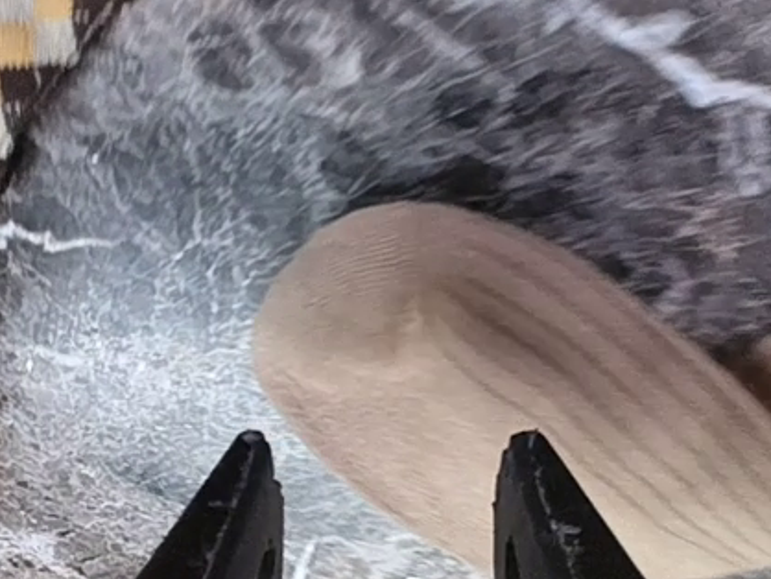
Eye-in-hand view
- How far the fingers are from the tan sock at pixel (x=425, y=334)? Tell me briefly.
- Around 5.3 centimetres, I'd say.
